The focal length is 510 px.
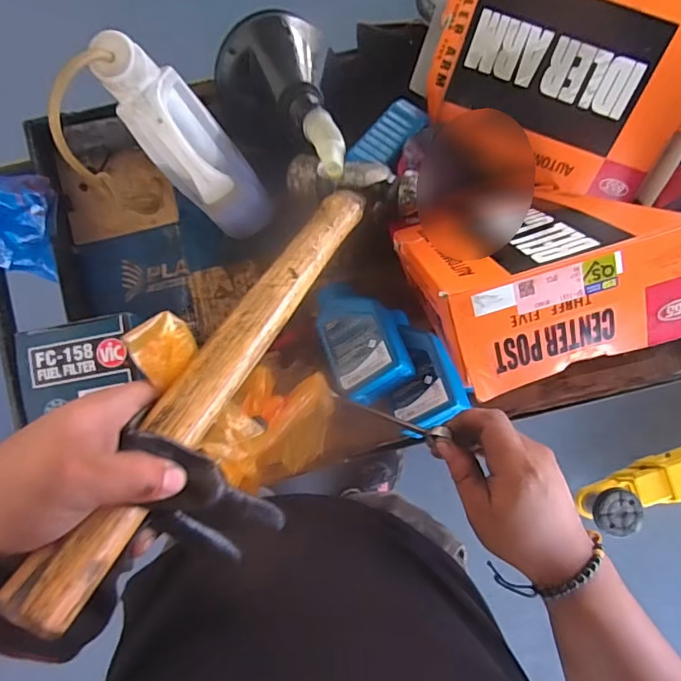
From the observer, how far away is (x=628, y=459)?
4.617 ft

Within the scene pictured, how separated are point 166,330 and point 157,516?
0.355ft

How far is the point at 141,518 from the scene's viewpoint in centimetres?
26.1

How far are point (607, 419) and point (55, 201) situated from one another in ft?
4.488

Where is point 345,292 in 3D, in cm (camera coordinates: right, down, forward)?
(0.6, -4.9, 55.7)

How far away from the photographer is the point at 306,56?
1.792ft

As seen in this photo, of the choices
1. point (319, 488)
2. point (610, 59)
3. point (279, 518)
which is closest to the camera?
point (279, 518)

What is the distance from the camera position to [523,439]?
0.343 metres

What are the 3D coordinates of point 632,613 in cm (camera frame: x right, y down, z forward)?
(20.3, 19.0, 33.4)

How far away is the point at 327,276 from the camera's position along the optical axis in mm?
611

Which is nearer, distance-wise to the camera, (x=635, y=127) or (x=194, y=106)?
(x=194, y=106)

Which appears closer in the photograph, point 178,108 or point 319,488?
point 178,108

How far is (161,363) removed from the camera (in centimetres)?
30.2

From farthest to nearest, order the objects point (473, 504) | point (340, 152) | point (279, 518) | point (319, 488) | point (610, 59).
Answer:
point (319, 488)
point (610, 59)
point (340, 152)
point (473, 504)
point (279, 518)

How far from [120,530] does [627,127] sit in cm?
58.1

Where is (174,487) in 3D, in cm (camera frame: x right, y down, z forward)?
(-8.6, 7.7, 26.1)

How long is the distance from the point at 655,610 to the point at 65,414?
1655 mm

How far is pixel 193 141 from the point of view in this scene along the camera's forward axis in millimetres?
468

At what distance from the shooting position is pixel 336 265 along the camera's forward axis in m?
0.611

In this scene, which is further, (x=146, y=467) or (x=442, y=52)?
(x=442, y=52)

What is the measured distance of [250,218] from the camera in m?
0.556

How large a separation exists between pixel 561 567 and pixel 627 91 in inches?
17.99

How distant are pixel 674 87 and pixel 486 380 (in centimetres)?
36.8
